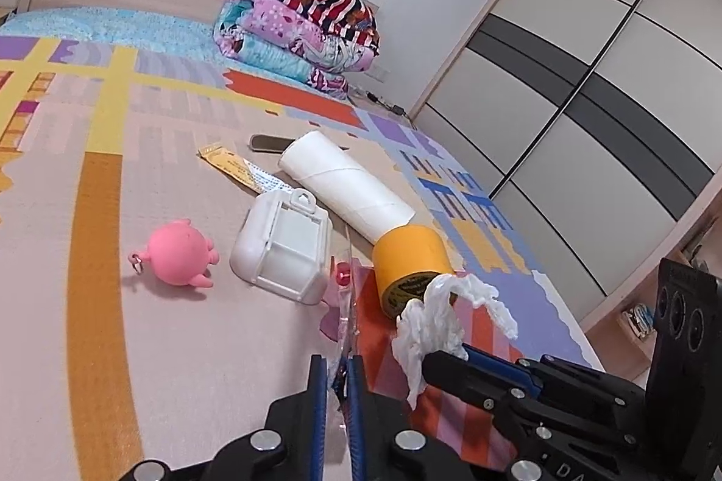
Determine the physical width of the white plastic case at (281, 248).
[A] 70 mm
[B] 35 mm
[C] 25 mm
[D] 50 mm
D
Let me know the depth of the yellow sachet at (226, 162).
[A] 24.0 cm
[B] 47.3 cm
A
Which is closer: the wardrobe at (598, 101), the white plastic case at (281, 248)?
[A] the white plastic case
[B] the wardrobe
A
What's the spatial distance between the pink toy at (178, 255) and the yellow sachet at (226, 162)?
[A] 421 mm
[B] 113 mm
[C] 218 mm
B
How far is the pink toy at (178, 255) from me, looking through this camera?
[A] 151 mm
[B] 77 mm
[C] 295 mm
A
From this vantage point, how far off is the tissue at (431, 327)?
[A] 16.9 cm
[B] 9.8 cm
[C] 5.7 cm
A
